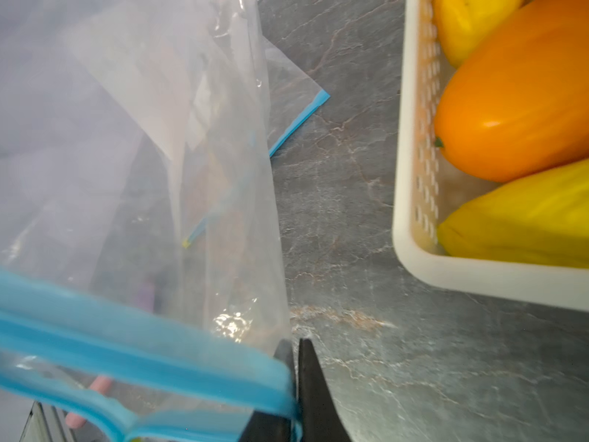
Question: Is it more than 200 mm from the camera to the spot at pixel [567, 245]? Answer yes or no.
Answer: No.

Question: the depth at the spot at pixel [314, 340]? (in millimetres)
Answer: 203 mm.

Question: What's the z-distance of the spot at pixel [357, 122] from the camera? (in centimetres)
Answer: 23.0 cm.

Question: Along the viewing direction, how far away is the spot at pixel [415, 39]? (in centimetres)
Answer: 12.7 cm.

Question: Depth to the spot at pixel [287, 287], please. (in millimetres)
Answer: 230 mm.

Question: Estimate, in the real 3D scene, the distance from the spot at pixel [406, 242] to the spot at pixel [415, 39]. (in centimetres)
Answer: 9.9 cm.

